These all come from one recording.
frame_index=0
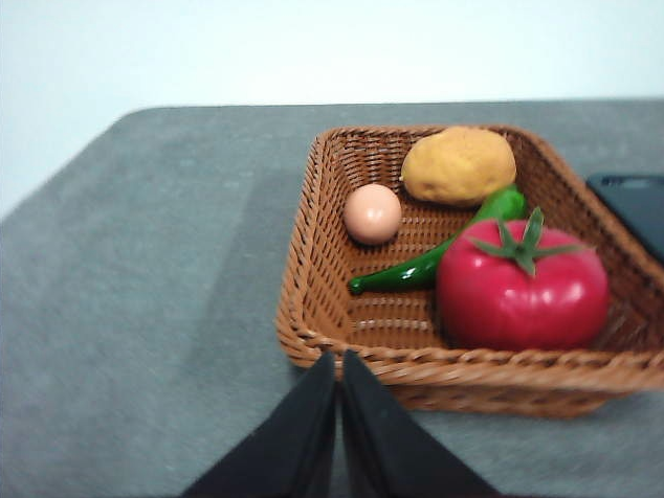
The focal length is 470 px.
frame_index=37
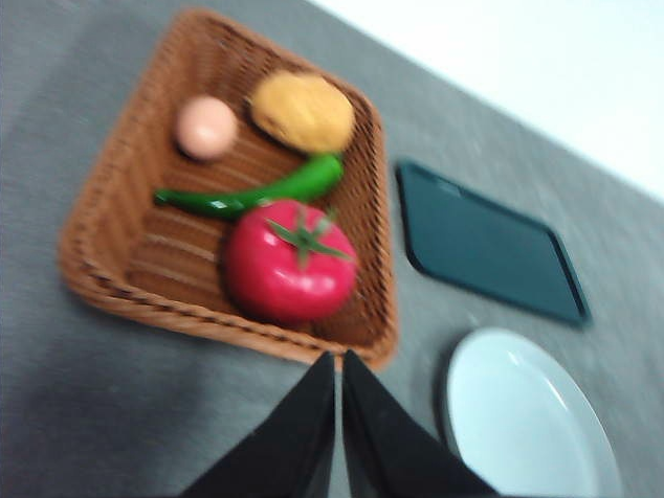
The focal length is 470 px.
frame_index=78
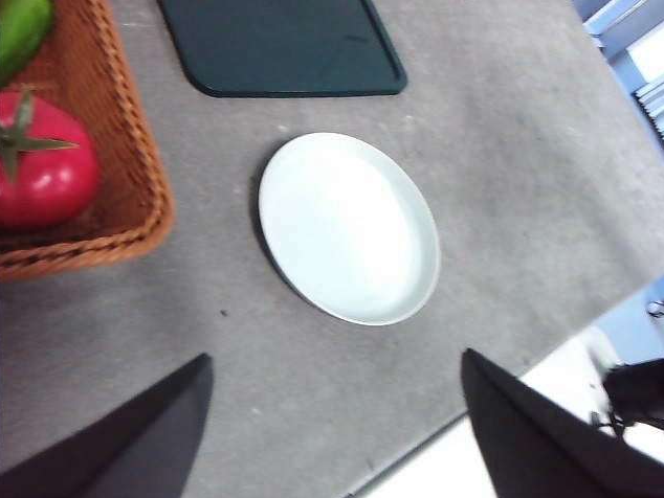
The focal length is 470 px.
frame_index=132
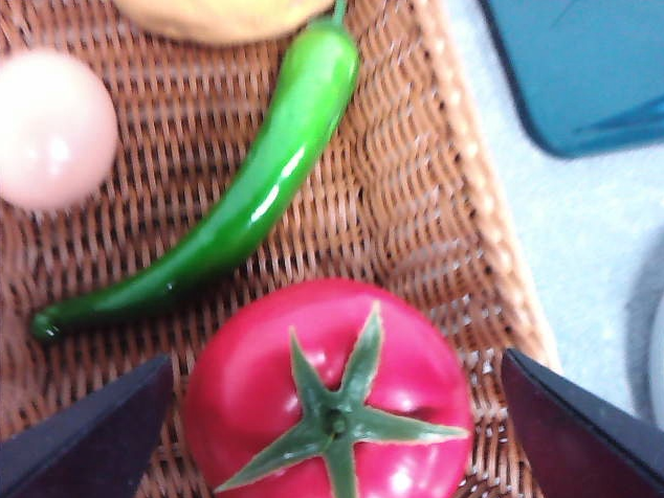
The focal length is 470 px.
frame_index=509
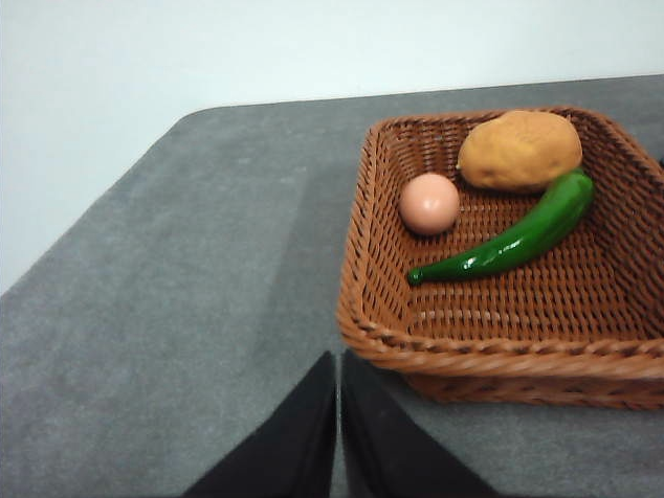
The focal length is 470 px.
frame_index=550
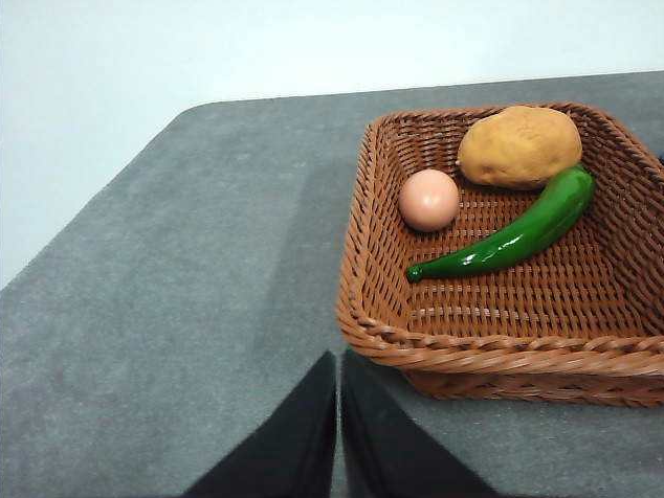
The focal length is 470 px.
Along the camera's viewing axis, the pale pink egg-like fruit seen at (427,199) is 13.0 in out.
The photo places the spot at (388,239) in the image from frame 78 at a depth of 18.0 in.
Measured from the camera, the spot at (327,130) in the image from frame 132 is 7.5 in away.
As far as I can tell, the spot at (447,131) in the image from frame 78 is 22.9 in from the camera.
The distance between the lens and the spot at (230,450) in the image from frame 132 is 4.7 in.
